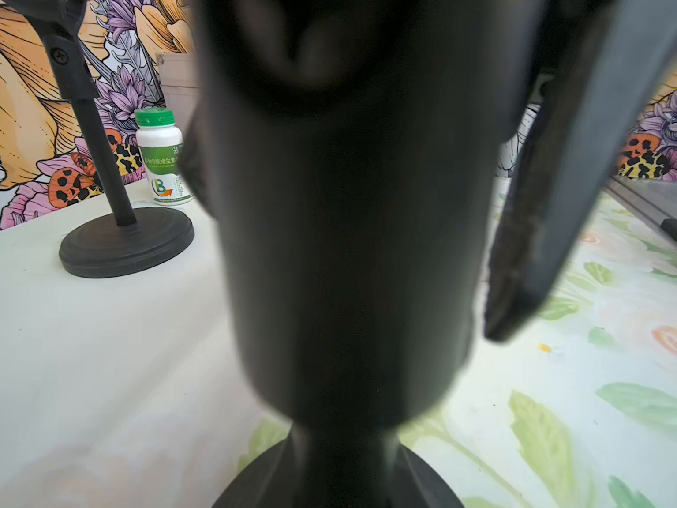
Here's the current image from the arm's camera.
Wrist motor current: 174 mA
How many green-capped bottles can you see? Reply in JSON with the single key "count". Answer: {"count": 1}
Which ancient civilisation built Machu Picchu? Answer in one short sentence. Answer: Machu Picchu was built by the Inca.
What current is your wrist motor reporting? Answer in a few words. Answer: 174 mA
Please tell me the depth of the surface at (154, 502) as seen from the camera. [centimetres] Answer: ~13.5 centimeters
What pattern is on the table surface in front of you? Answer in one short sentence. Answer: It has a pale floral pattern with green leaves.
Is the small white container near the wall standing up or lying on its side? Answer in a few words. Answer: Standing upright
